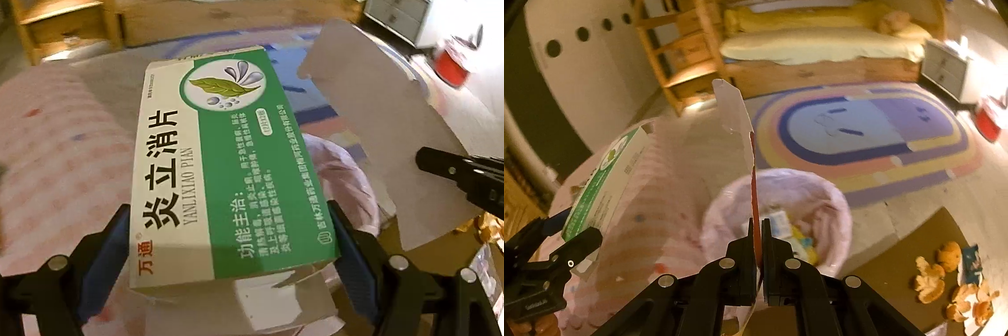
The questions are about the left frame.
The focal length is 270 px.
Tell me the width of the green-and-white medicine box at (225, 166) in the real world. 0.073 m
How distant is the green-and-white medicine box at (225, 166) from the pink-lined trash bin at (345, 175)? 0.388 m
